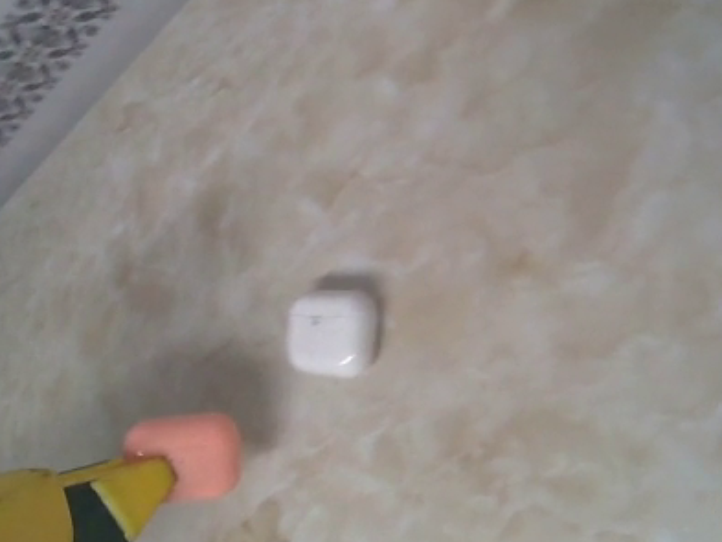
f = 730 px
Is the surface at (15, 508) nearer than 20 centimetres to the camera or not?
Yes.

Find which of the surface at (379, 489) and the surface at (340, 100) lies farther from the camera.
The surface at (340, 100).

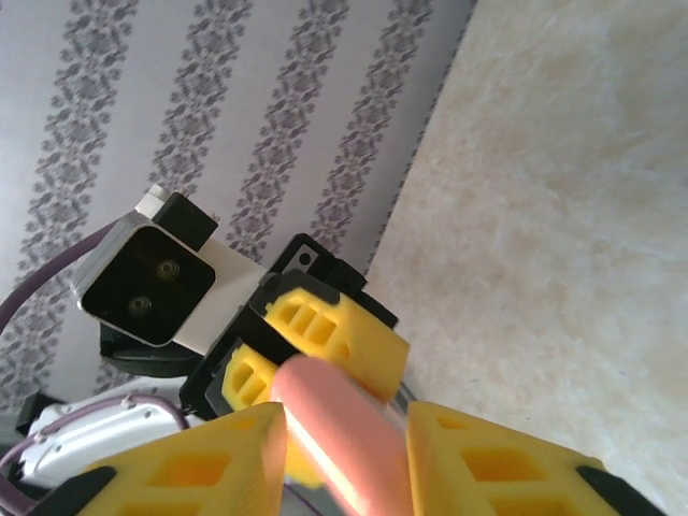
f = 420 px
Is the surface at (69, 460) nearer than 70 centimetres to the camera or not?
Yes.

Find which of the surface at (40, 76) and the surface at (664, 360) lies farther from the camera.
The surface at (40, 76).

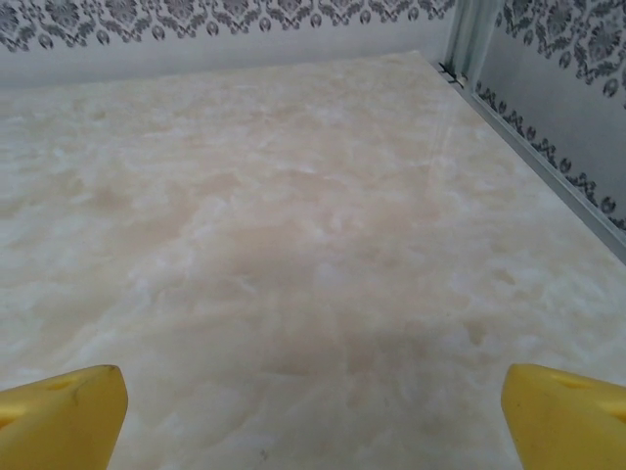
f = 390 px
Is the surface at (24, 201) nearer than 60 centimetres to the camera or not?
Yes.

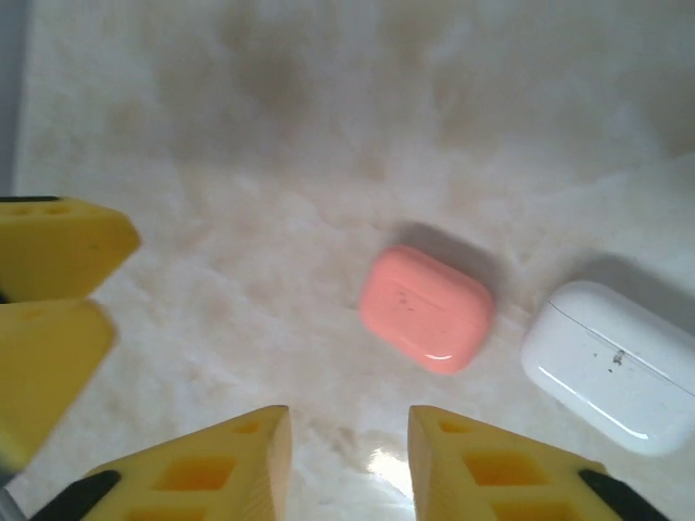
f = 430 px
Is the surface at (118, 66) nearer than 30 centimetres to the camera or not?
No.

